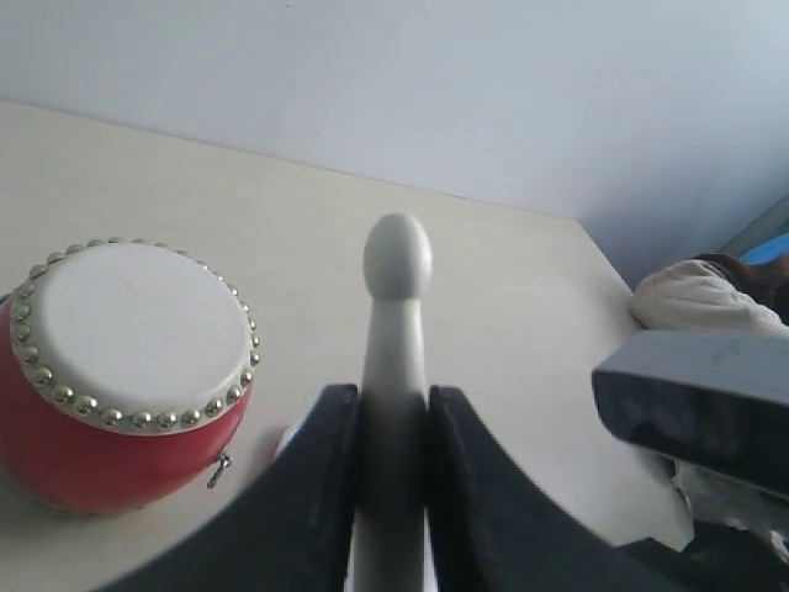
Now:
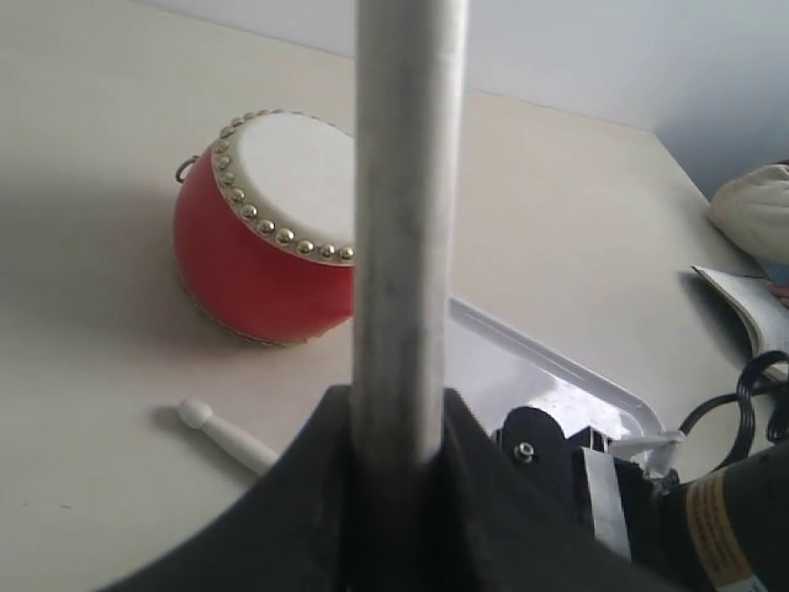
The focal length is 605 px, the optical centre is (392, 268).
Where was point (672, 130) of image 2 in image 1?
[596, 217]
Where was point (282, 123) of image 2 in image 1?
[113, 258]
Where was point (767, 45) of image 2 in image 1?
[681, 139]
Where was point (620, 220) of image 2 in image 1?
[538, 319]
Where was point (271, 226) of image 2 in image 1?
[69, 393]
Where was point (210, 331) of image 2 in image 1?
[17, 502]
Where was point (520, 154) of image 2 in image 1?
[434, 252]
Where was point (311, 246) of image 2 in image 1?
[119, 414]
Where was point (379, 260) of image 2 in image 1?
moved
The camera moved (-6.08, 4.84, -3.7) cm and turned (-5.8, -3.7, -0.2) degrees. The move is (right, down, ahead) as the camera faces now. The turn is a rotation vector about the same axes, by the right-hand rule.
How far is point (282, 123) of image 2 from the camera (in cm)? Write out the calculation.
In image 1: (113, 258)
Lens distortion: small
Corrected for the turn = (113, 258) rotated by (5.8, 3.7, 0.2) degrees = (158, 197)
Disparity in x = 158 - 282 = -124 px
Pixels from centre = 158 - 392 = -234 px
Depth = (focal length * move right - pixels from centre * move ahead) / disparity = (605 * (-6.08) - (-234) * (-3.7)) / (-124) = (-3678.4 - 865.8) / (-124) = -4544.2 / (-124) = 36.6 cm
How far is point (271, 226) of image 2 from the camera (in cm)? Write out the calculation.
In image 1: (69, 393)
Lens distortion: small
Corrected for the turn = (69, 393) rotated by (5.8, 3.7, 0.2) degrees = (122, 326)
Disparity in x = 122 - 271 = -149 px
Pixels from centre = 122 - 392 = -270 px
Depth = (focal length * move right - pixels from centre * move ahead) / disparity = (605 * (-6.08) - (-270) * (-3.7)) / (-149) = (-3678.4 - 999) / (-149) = -4677.4 / (-149) = 31.4 cm
